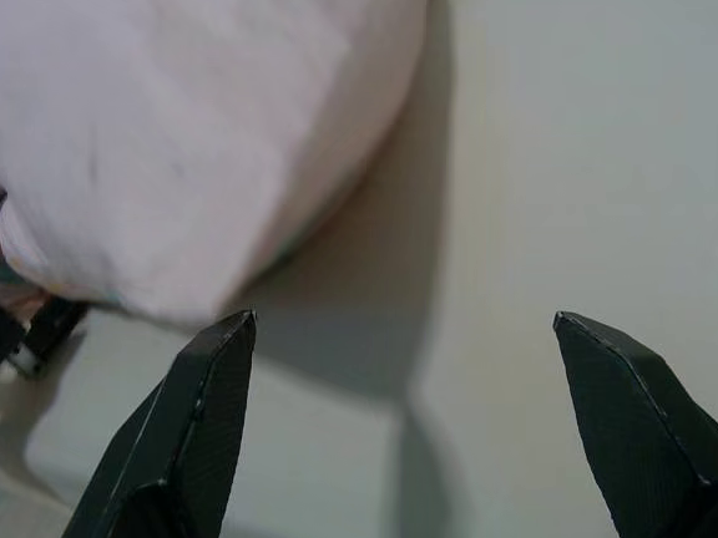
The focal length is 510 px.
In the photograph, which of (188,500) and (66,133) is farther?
(66,133)

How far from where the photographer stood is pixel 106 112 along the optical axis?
15.2 centimetres

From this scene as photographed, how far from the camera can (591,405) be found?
94 millimetres

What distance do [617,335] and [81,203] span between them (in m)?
0.153

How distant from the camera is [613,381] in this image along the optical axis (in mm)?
85

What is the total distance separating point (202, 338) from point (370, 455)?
0.294ft

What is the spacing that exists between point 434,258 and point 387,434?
6.5 centimetres

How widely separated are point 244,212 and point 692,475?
10.7 centimetres

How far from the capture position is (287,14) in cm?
16.6

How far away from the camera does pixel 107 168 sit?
0.496 ft

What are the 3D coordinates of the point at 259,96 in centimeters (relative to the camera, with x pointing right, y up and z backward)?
(-3.1, 5.4, -15.6)

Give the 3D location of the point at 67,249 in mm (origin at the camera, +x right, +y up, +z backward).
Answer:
(-98, 7, -171)

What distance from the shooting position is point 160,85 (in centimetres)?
15.4

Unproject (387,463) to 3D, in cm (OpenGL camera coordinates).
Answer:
(0.9, -6.1, -15.9)

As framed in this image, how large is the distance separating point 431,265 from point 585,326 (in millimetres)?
90

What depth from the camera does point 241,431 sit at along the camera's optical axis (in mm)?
94

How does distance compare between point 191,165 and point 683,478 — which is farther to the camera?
point 191,165

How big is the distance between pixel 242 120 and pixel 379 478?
0.118m

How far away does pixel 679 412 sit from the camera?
0.073 m

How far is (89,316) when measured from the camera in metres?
0.283

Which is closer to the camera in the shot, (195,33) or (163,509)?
(163,509)
